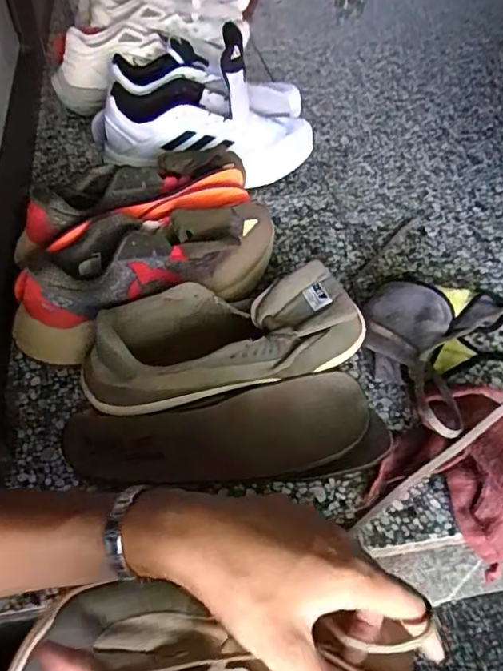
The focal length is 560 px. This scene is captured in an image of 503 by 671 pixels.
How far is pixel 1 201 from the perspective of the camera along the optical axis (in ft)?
2.62

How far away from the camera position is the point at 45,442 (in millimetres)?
509

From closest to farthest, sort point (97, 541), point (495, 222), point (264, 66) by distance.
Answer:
point (97, 541) → point (495, 222) → point (264, 66)

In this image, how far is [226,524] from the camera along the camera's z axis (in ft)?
0.96

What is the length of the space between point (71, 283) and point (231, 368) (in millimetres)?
169

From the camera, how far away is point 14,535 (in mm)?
298

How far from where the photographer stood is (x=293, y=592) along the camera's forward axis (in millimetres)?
287

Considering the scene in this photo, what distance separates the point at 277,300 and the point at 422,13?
1.03 meters

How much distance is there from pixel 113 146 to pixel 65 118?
220 millimetres

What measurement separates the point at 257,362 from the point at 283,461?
9.3 cm

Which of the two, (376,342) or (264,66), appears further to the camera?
(264,66)

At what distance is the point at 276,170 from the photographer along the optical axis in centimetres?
79.3

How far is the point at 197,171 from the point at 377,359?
31.6cm

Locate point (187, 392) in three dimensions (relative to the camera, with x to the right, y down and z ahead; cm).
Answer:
(-6.1, 5.4, 52.2)

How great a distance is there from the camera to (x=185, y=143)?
76.1cm

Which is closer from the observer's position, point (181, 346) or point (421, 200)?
point (181, 346)

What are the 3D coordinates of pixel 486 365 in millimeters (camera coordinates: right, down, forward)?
(244, 31, 592)

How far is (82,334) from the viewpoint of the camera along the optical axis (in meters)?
0.53

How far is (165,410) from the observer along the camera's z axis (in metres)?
0.53

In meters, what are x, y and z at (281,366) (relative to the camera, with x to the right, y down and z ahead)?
(0.028, 0.030, 0.533)

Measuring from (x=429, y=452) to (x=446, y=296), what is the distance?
0.19m

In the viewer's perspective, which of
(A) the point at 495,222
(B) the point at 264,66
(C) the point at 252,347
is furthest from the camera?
(B) the point at 264,66

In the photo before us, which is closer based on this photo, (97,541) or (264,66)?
(97,541)
